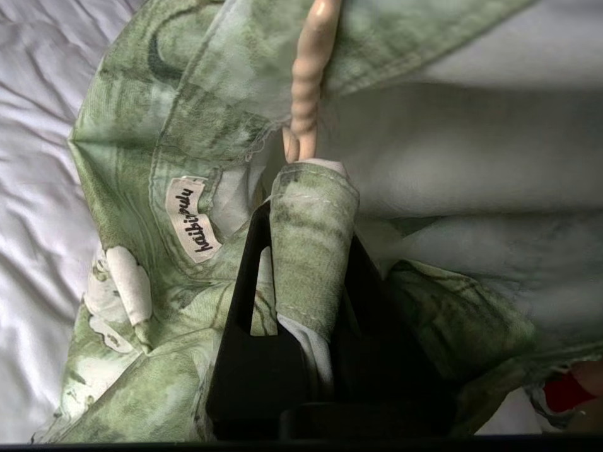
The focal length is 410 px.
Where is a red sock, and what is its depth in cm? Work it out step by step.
Position in the image: (566, 394)
Edges: (546, 400), (580, 385)
Size in the image = √((580 - 546)² + (400 - 385)²) = 37 px
Real size ≈ 10.2 cm
Distance from the camera = focal length · real size / size in the image = 410 · 10.2 / 37 = 113.0 cm
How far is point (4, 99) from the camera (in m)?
0.47
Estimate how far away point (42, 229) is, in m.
0.39
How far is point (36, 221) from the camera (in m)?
0.39
